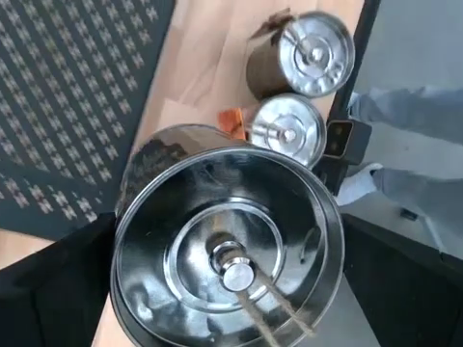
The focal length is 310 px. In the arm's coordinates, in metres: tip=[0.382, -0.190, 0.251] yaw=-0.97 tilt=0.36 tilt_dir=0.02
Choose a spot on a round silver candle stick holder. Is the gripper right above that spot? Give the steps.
Round silver candle stick holder: pixel (228, 240)
Where the gripper would land: (231, 230)
Gap right in the image ≈ -0.004 m
Gap up in the image ≈ -0.001 m
Image right, in the arm's axes = (cos(yaw), sin(yaw)) = (cos(-0.97), sin(-0.97)) = (0.565, -0.825)
Image up, in the arm's axes = (-sin(yaw), cos(yaw)) = (0.825, 0.565)
Move = gap right × image right + gap up × image up = -0.004 × (0.565, -0.825) + (-0.001) × (0.825, 0.565) = (-0.003, 0.003) m
Goal = tip + move = (0.382, -0.190) + (-0.003, 0.003) = (0.379, -0.187) m
Length of the move = √((-0.003)² + 0.003²) = 0.004 m
Lined up (within 0.02 m)? 0.004 < 0.02, so yes
